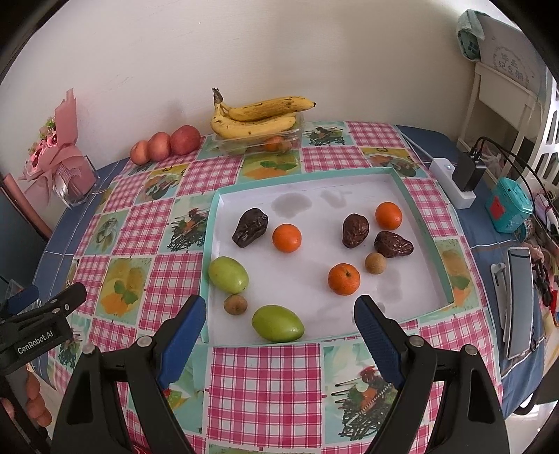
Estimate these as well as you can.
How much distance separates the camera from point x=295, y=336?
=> Around 20.1 cm.
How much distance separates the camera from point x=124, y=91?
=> Around 38.4 cm.
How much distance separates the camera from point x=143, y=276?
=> Around 29.3 cm.
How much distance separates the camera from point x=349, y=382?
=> Around 18.4 cm.
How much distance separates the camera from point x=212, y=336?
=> Around 22.8 cm.
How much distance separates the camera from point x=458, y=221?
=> Around 27.2 cm.
